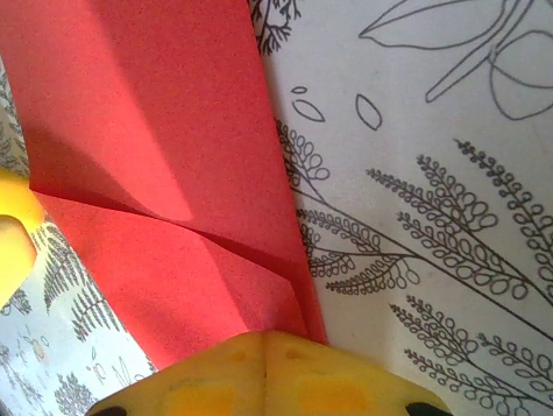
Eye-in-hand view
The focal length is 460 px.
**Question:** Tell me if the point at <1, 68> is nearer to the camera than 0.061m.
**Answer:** no

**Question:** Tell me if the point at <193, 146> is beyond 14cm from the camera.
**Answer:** no

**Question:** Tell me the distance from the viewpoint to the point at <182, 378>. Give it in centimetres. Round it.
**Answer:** approximately 7cm

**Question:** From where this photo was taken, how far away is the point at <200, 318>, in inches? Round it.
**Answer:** approximately 4in

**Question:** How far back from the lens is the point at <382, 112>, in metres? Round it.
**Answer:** approximately 0.06m

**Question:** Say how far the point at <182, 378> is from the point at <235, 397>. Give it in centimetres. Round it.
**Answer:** approximately 1cm

